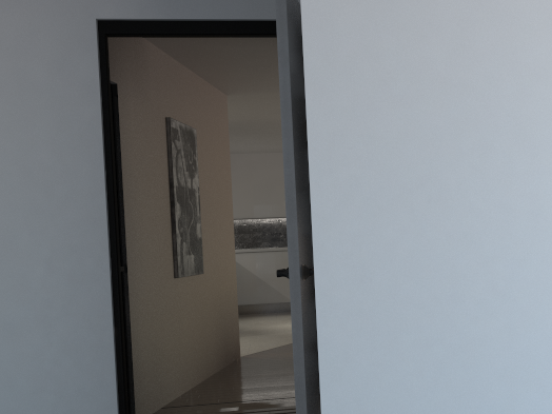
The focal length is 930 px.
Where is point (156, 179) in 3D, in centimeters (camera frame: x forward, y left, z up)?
(672, 80, 18)

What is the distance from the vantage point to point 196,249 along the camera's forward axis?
7.56 m

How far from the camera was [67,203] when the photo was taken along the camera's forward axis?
432 cm

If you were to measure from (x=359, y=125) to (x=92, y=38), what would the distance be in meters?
1.91

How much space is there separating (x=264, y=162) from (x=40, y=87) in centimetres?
1069

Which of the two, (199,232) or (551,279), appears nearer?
(551,279)

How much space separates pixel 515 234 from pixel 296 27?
1380 millimetres

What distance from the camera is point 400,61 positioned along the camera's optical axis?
281cm

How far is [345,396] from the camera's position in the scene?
280 centimetres

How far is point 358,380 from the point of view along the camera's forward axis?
2.80m

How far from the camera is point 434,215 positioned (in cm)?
278

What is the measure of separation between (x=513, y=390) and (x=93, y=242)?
222cm

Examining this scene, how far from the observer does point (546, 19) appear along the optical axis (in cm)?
274

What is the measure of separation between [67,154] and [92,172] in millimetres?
125

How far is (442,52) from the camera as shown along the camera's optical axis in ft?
9.15

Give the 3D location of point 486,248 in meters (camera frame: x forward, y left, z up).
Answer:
(2.75, -0.63, -0.12)

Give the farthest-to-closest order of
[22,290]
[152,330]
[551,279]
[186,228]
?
[186,228]
[152,330]
[22,290]
[551,279]

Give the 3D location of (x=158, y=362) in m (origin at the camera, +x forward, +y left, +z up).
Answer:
(6.49, 0.77, -1.05)

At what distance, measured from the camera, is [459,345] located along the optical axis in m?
2.75

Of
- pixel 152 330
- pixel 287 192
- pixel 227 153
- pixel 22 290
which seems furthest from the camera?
pixel 227 153

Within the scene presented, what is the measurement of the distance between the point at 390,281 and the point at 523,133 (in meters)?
0.61

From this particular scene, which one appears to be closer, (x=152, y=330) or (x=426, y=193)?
(x=426, y=193)
